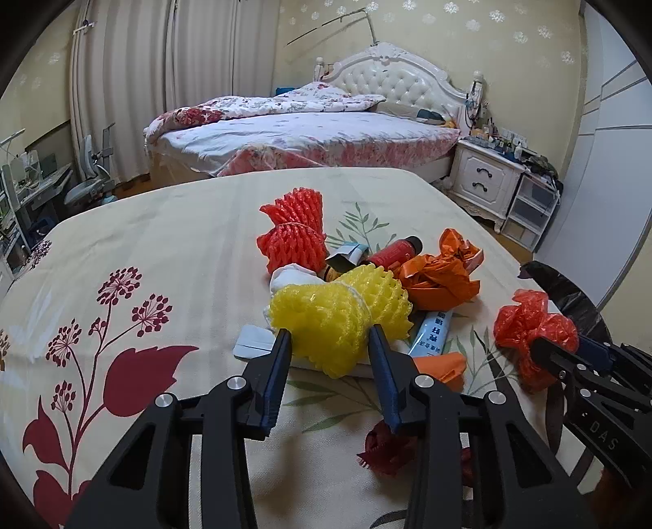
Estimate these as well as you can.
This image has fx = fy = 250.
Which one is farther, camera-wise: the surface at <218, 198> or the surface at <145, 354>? surface at <218, 198>
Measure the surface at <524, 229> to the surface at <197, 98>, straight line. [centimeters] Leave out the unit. 329
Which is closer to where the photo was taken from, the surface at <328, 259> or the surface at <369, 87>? surface at <328, 259>
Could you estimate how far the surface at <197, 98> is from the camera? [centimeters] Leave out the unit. 191
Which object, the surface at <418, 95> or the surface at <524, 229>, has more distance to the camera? surface at <418, 95>
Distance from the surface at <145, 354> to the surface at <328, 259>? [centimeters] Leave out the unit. 15
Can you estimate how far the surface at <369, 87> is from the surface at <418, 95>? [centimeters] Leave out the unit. 53
